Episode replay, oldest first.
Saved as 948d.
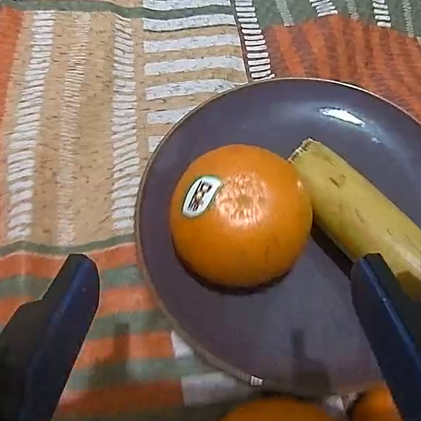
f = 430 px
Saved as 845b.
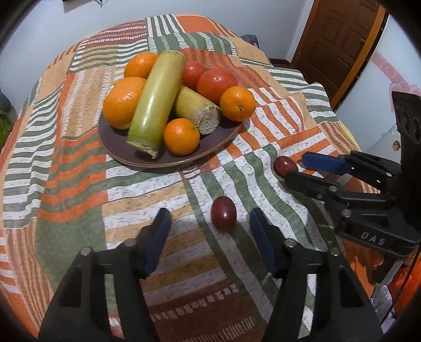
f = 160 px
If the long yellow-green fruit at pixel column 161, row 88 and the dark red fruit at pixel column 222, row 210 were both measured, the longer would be the long yellow-green fruit.
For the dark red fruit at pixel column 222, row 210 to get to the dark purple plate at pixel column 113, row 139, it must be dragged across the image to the left.
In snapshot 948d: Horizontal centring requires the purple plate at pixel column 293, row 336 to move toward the left.
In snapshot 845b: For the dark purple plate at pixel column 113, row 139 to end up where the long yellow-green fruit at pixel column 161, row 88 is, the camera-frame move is 6.8 centimeters to the right, 4.0 centimeters up and 3.0 centimeters back.
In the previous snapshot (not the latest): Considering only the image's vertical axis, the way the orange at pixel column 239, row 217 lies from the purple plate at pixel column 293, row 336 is up.
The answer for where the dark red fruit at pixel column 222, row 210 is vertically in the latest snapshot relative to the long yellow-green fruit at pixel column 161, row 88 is down.
